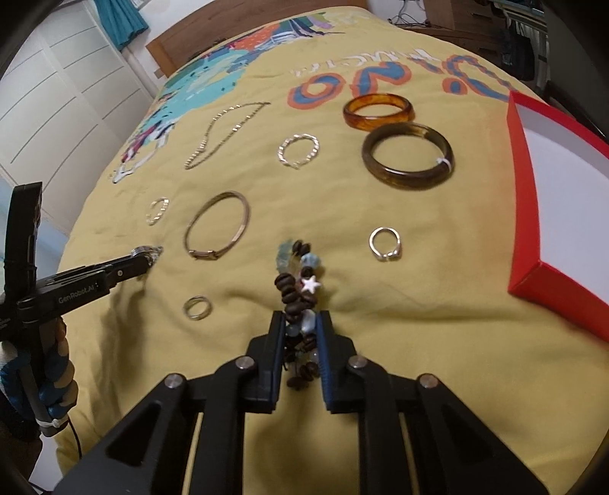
> Is the surface at (394, 103) more than 5.9 in from where the picture was taken?
yes
> How far is the surface at (278, 191) to the surface at (316, 267)? Report lengths in inches. No need to be exact.
Taking depth into account, the surface at (278, 191) and the surface at (316, 267) are 3 in apart.
> The surface at (147, 107) is how far from the surface at (282, 103)? Report lengths in inches. No need to be exact.
The surface at (282, 103) and the surface at (147, 107) sit about 76 in from each other.
> Could you figure out which of the surface at (469, 323) and the surface at (316, 267) is farther away?
Of the surface at (469, 323) and the surface at (316, 267), the one farther from the camera is the surface at (316, 267).
> What's the camera's distance to the surface at (147, 107)? Report lengths in inches. No need to be exact.
From where the picture was taken, the surface at (147, 107) is about 52 in away.
> Does the gap between the lens and the surface at (282, 103) exceed 5.4 in?
yes
> Quick one: depth of the surface at (278, 191)? Report lengths in inches. No need to be exact.
The range from the camera to the surface at (278, 191) is 7 in.
